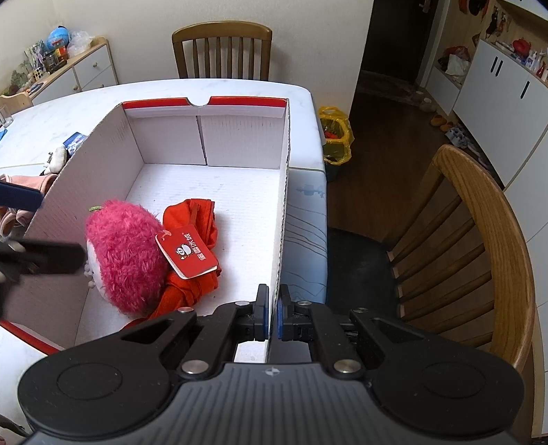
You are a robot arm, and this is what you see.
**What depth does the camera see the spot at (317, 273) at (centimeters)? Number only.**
25.5

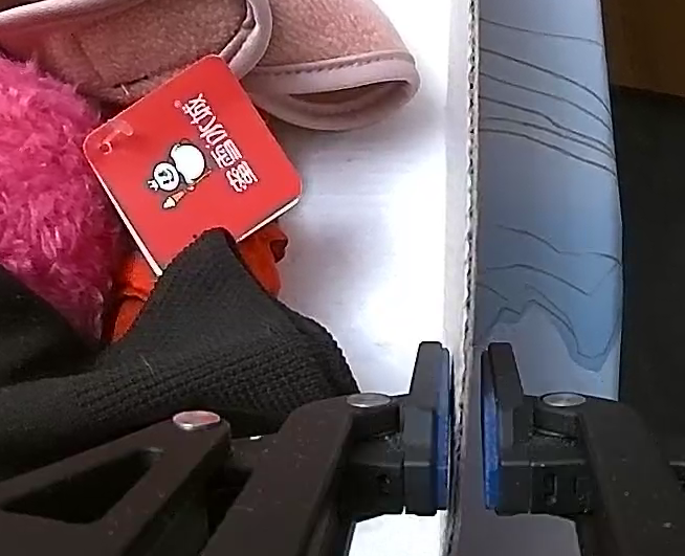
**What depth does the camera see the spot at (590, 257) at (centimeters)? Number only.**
23.9

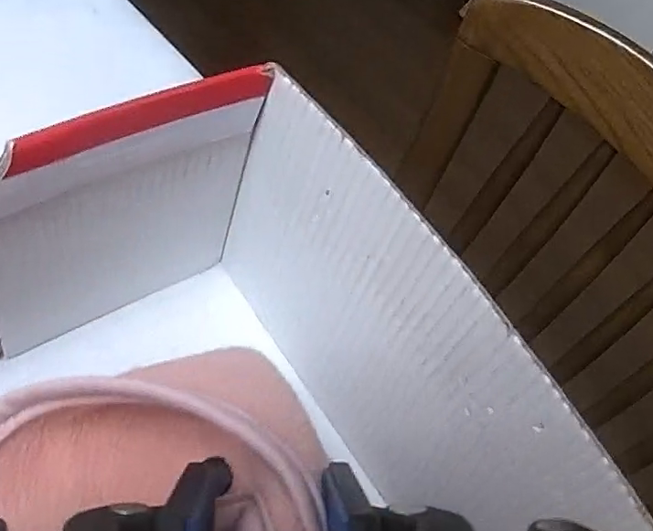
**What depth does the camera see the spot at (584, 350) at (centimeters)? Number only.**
59.0

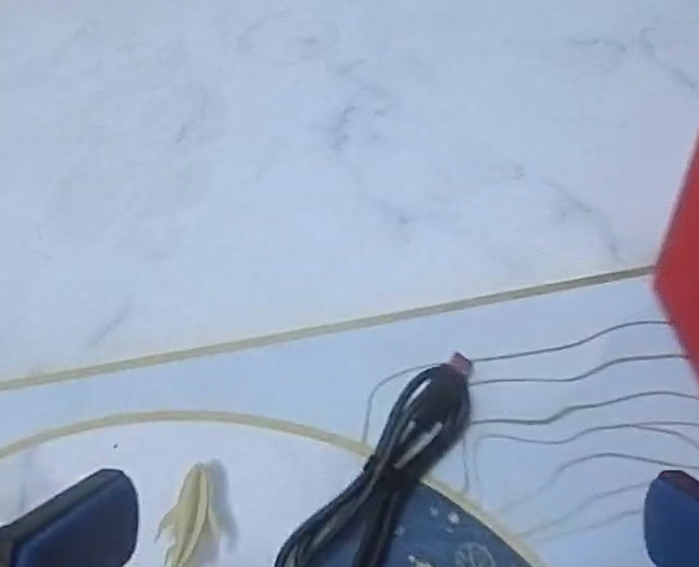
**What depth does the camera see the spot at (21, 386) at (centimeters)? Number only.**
24.0

